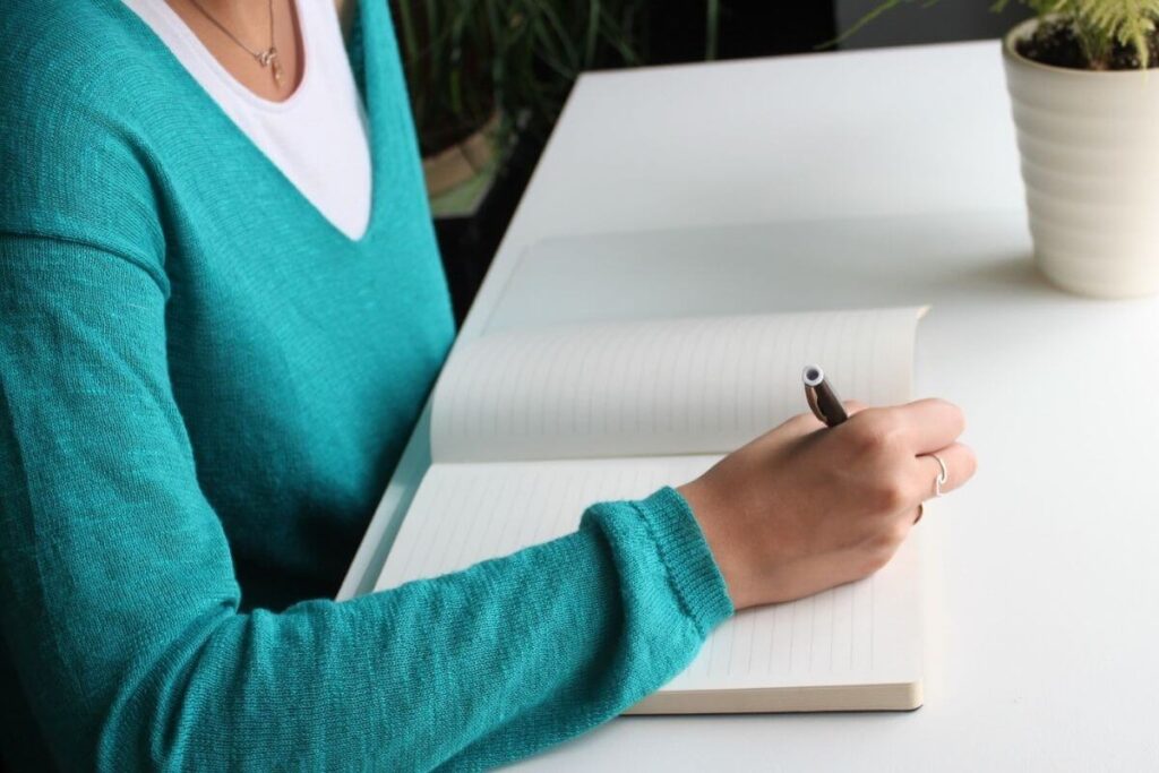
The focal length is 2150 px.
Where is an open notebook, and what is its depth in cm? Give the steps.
Position in the image: (654, 438)
Endpoints: (440, 378), (918, 595)
Size in the image = √((918 - 440)² + (595 - 378)²) = 525 px
Actual size ≈ 22.0 cm
Depth = focal length × actual size / size in the image = 2150 × 22.0 / 525 = 90.1 cm
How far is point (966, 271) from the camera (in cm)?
101.9
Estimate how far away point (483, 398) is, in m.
0.92
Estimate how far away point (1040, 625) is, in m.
0.78
